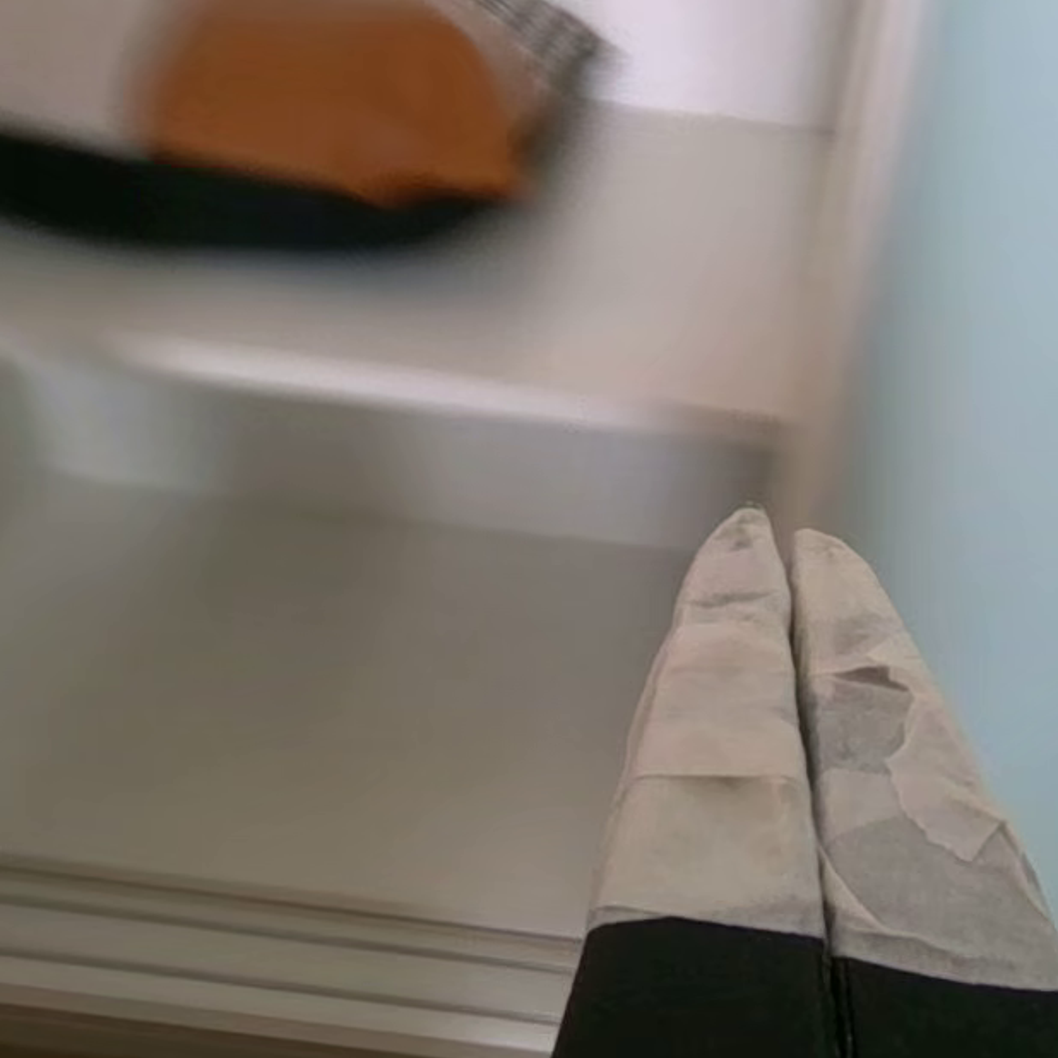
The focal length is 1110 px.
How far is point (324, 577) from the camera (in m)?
1.003
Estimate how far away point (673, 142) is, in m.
0.773
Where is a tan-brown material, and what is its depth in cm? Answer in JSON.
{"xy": [332, 93], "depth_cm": 50.6}
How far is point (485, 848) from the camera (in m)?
0.795
